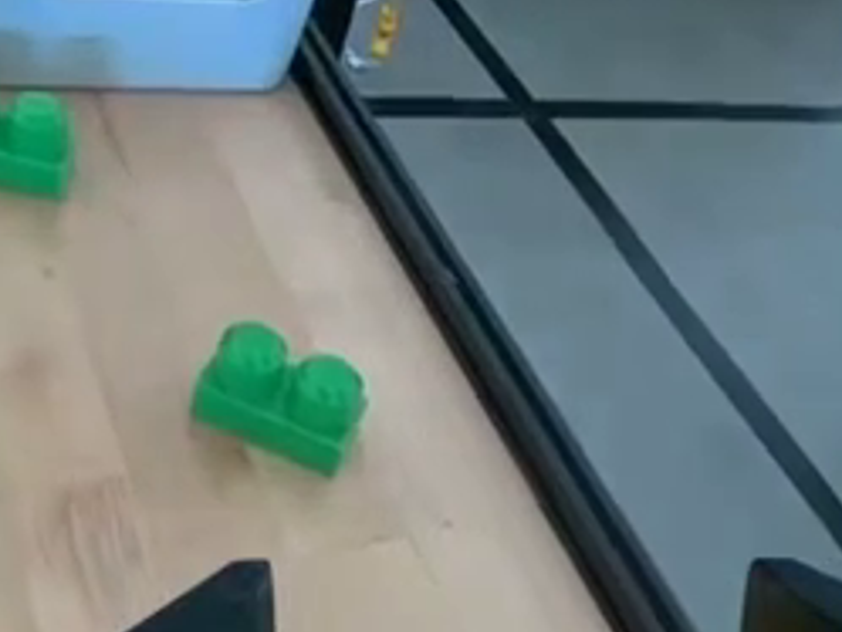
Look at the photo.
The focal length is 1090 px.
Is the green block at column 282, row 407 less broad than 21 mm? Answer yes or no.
No
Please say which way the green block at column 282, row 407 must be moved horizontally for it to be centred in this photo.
right
